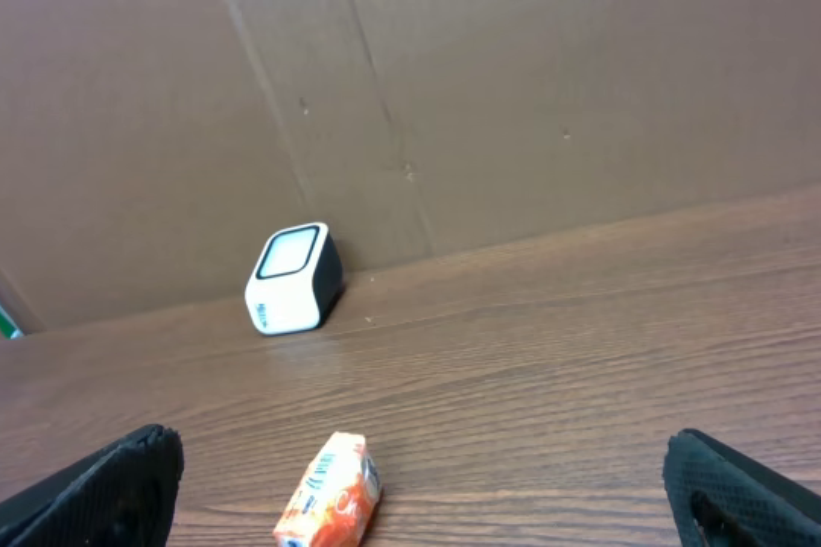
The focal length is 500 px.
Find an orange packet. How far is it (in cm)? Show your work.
Pixel: (333, 502)
Endpoints: (301, 480), (369, 517)
Apparent size = √((369 − 301)² + (517 − 480)²) = 77 px
True size ≈ 4.7 cm
Depth = focal length × true size / apparent size = 500 × 4.7 / 77 = 30.5 cm
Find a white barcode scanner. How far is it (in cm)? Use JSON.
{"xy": [295, 281], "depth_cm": 55.8}
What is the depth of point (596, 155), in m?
0.57
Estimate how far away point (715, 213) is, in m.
0.55
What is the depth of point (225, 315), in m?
0.69
